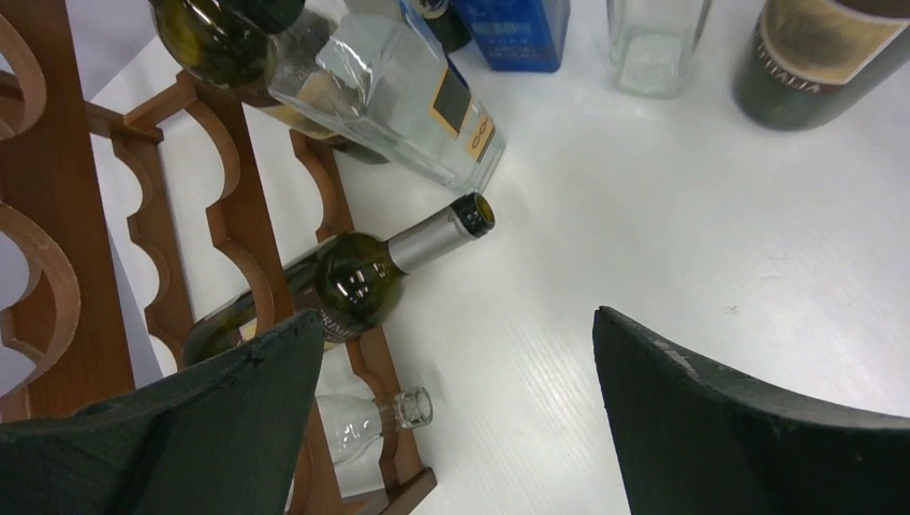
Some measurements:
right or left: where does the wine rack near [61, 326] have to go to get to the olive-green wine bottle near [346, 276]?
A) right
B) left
A
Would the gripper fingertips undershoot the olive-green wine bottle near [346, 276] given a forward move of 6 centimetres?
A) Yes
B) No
A
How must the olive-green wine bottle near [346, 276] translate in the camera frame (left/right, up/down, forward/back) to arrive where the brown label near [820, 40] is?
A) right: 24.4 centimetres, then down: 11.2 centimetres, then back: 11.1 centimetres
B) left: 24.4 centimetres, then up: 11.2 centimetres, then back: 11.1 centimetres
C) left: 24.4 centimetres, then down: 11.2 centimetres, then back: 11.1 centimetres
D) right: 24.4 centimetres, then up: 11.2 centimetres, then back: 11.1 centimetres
D
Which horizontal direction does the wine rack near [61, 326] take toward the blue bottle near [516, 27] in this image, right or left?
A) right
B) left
A
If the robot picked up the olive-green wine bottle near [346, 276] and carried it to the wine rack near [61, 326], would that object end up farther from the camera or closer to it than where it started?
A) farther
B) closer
B
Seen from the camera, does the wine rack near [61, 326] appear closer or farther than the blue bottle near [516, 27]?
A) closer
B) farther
A
